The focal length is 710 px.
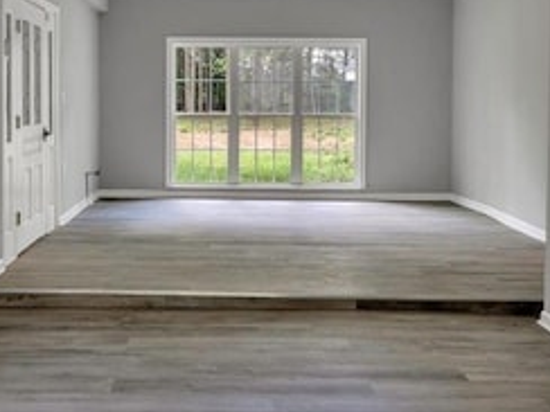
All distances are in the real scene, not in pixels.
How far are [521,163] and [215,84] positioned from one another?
3489mm

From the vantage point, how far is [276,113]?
8.28 metres

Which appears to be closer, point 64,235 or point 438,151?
point 64,235

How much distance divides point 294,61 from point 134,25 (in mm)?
1910

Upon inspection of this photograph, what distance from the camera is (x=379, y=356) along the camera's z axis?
3616mm

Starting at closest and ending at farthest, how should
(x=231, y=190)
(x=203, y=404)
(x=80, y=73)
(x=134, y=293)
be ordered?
(x=203, y=404) → (x=134, y=293) → (x=80, y=73) → (x=231, y=190)

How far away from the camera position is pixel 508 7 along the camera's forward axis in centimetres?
652

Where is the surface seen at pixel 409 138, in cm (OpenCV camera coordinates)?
(153, -81, 833)

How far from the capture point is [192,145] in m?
8.26

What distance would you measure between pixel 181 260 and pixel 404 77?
4244 millimetres

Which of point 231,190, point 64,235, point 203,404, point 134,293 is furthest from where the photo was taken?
point 231,190

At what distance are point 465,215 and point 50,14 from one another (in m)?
4.46

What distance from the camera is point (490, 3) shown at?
6941 millimetres

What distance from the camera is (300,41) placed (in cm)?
806

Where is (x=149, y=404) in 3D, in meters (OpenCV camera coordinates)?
(-0.52, 0.79, 2.98)

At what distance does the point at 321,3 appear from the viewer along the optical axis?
8.00 m

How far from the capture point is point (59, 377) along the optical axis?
3.23m

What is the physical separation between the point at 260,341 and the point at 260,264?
4.23 feet

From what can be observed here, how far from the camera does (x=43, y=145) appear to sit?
574 centimetres

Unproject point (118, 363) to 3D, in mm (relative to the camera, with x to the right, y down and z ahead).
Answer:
(-740, 722, 3397)

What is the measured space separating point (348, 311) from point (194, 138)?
4.42 m

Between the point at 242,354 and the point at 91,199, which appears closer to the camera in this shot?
the point at 242,354

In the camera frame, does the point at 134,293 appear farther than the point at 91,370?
Yes
